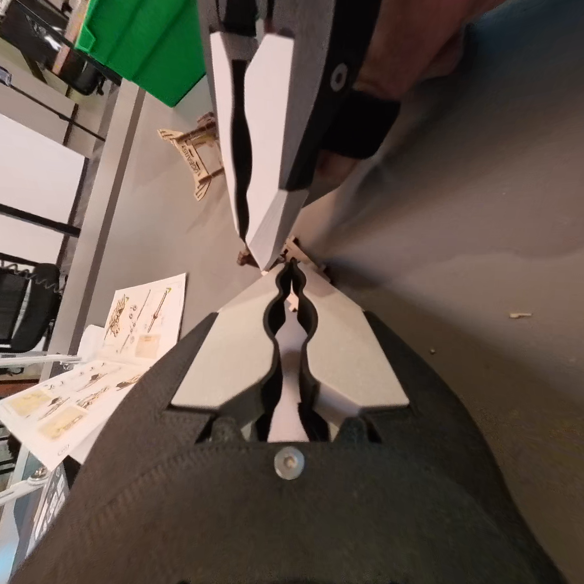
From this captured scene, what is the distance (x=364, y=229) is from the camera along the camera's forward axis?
5.32 inches

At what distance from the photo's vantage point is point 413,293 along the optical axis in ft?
0.37

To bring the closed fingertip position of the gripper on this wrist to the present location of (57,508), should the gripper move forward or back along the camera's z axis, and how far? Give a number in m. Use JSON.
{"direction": "forward", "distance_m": 0.072}

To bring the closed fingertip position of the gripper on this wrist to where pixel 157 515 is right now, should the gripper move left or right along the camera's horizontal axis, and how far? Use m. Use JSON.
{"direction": "left", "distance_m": 0.023}

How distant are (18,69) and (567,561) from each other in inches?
310.88

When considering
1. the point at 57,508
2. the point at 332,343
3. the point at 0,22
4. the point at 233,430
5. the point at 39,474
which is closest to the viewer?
the point at 233,430

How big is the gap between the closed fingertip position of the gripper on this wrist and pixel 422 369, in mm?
96

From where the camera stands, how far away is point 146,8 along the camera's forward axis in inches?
9.30

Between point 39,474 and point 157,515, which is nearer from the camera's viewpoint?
point 157,515

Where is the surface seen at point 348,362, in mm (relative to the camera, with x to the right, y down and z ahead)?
(17, 21, 75)

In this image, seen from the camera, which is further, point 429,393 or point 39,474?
point 39,474

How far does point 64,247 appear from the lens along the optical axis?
3.60 metres

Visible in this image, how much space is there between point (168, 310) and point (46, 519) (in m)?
0.23

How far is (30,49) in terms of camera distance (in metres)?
1.95

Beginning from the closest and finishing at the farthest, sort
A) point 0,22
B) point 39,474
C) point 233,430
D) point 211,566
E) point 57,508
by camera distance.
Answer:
point 211,566 < point 233,430 < point 57,508 < point 39,474 < point 0,22

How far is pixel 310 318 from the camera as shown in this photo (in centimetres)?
9.9

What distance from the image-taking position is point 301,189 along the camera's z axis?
3.82 inches

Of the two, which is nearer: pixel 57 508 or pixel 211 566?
pixel 211 566

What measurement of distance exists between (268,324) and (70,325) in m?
0.50

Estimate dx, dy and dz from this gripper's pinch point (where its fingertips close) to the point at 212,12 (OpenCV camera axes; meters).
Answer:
(-0.031, -0.091, -0.058)

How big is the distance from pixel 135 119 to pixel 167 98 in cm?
17.4

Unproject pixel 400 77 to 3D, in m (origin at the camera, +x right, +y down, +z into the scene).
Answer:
(0.037, -0.074, 0.084)

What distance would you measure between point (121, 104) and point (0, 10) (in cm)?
105.3

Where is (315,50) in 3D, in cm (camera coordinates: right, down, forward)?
(0.6, -6.0, 6.1)

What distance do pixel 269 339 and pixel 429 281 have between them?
7.8cm

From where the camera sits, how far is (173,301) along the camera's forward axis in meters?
0.23

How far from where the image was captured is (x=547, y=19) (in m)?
0.10
